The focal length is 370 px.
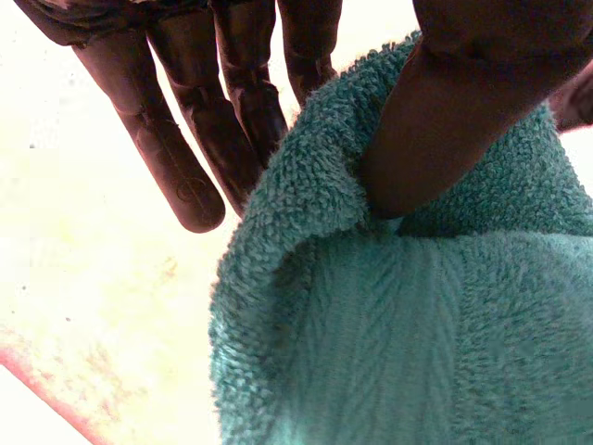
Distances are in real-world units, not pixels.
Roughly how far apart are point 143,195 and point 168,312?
23.2 centimetres

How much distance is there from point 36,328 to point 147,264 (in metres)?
0.220

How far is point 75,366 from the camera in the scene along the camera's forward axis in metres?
0.661

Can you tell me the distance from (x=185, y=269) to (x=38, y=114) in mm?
393

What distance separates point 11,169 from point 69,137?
0.372 feet

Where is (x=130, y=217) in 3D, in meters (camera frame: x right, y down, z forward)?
(-0.320, -0.016, 0.694)

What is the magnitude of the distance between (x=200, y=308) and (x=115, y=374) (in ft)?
0.635

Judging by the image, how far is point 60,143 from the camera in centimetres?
67.3

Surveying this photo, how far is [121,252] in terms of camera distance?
2.259 ft

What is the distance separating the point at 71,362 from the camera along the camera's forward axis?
661 millimetres

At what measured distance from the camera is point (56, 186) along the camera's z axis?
670 mm

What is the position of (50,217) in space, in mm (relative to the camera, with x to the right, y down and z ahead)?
(-456, -15, 667)

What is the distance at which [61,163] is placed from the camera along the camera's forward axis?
673mm

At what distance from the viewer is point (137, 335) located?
686 mm

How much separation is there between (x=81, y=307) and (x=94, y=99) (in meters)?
0.392

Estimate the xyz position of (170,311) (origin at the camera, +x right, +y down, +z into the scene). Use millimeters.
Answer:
(-244, 167, 700)

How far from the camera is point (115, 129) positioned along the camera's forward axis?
2.263 ft

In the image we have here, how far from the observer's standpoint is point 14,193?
0.657 metres
